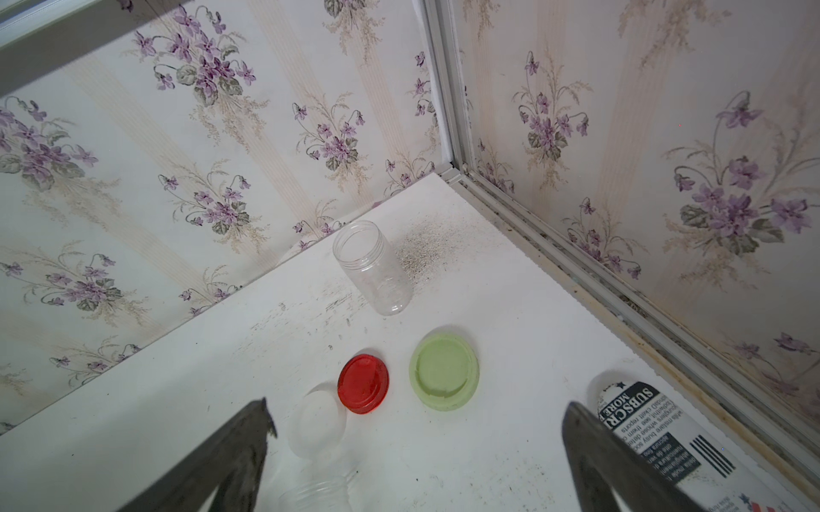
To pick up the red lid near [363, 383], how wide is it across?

6.5 cm.

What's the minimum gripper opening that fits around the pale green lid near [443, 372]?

8.1 cm.

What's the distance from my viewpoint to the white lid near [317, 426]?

33.7 cm.

